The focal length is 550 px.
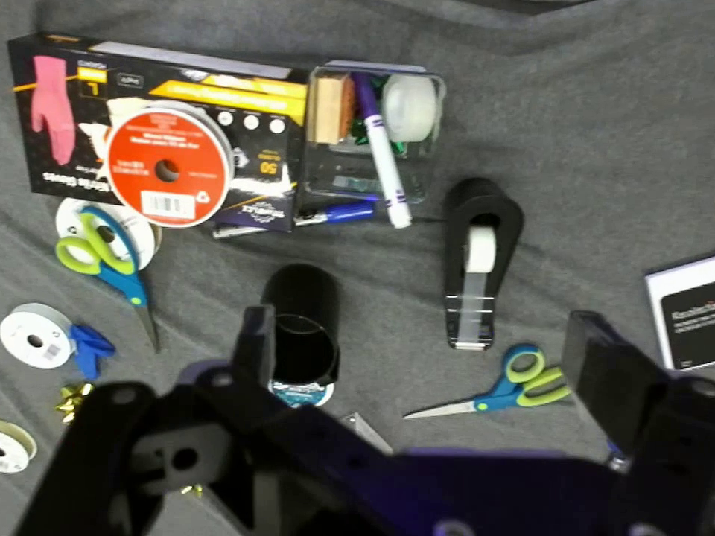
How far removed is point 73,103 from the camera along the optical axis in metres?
0.440

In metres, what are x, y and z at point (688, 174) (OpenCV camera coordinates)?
(0.292, -0.083, 0.504)

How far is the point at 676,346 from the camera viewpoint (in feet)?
1.933

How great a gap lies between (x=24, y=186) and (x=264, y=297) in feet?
0.885

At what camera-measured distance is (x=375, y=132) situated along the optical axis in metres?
0.440

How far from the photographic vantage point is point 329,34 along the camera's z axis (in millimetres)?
455

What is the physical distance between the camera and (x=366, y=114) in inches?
17.51

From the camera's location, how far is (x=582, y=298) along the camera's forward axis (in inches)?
22.53

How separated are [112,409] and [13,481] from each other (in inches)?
34.05

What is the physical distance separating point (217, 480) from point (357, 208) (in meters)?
0.422

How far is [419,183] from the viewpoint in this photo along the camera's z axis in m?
0.454

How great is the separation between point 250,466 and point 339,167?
388 millimetres

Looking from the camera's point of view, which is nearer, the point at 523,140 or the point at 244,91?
the point at 244,91

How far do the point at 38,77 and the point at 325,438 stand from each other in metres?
0.463

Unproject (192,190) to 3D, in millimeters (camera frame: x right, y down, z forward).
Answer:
(-134, -63, 438)

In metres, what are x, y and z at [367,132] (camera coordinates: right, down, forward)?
(0.008, -0.114, 0.460)

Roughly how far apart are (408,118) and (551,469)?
14.26 inches

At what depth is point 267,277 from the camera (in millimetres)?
579

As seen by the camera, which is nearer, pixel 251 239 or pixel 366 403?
pixel 251 239

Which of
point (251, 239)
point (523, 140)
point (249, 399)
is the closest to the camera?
point (249, 399)

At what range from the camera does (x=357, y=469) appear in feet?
0.274

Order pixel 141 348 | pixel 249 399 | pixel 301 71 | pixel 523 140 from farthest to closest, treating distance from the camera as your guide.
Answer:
1. pixel 141 348
2. pixel 523 140
3. pixel 301 71
4. pixel 249 399
